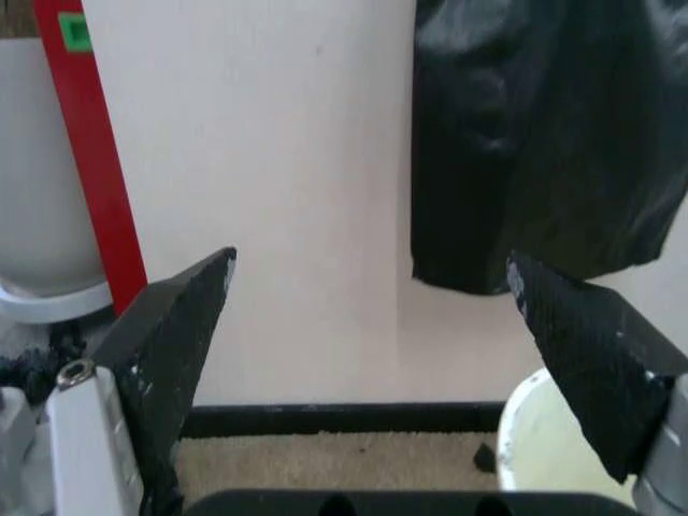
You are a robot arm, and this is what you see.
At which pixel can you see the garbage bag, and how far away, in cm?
538,140, 34 centimetres

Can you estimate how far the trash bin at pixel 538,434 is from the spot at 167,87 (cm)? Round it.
54 centimetres

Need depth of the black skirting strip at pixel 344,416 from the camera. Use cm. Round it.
64 centimetres

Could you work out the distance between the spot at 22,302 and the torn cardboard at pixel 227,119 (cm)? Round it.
Not in this picture

